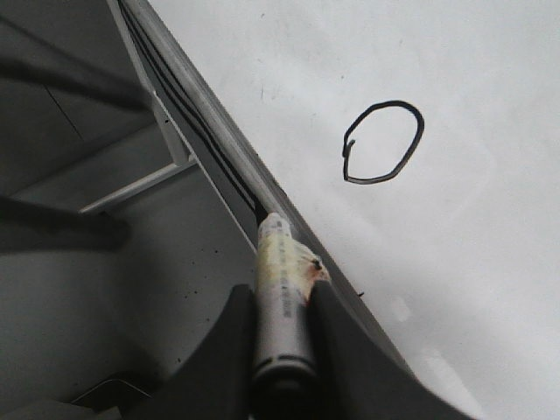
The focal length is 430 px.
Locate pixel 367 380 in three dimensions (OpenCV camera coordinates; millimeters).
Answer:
(14, 29, 70)

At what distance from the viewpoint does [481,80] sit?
0.183m

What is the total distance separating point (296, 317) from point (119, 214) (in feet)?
4.066

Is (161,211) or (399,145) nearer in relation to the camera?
(399,145)

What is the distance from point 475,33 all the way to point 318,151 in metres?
0.102

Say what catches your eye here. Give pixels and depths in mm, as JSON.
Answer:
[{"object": "held marker", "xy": [280, 298], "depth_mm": 109}]

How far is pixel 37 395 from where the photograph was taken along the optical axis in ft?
3.425

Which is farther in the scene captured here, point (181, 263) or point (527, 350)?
point (181, 263)

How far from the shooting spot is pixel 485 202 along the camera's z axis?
191 millimetres

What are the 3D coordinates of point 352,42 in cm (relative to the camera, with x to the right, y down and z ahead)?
(3.6, -8.2, 22.3)

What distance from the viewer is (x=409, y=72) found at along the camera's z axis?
205mm

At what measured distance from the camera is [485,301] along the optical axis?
0.198 meters

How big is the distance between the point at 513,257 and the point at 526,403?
0.067 m

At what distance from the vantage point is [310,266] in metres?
0.138

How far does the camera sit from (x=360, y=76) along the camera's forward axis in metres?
0.223

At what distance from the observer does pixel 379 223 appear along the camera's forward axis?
0.231 metres

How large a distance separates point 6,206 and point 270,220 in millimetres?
94

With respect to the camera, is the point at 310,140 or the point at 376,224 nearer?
the point at 376,224
